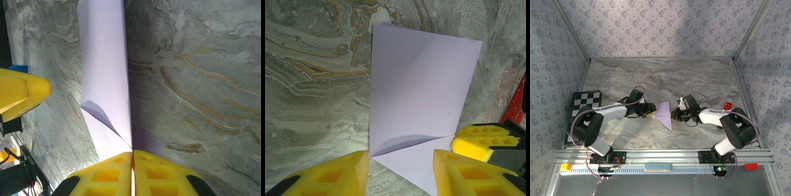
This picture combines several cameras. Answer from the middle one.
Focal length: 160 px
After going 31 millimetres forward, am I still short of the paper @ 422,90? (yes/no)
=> Yes
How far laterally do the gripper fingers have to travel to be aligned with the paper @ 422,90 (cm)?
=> Should be 2.1 centimetres right.
